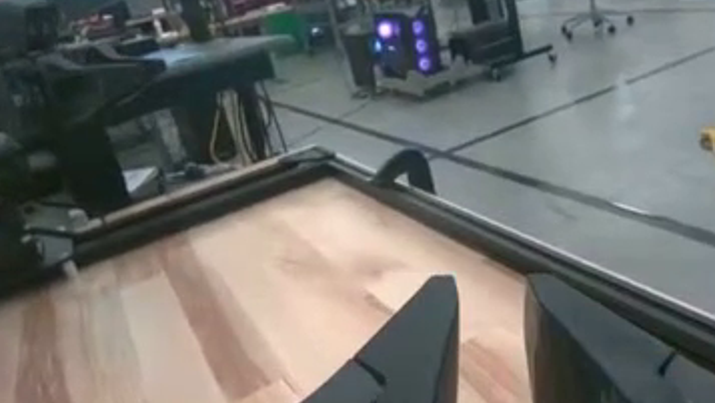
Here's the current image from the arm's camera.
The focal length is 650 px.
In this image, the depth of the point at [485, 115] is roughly 13.2 feet.
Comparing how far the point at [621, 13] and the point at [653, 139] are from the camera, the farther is the point at [621, 13].
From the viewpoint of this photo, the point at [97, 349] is 1.8 feet away.
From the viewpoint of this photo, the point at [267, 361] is 1.5 feet away.
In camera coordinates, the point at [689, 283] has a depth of 6.0 feet.
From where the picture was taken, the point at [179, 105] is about 3.8 feet away.
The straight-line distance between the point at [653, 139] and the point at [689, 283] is 4.2 feet.
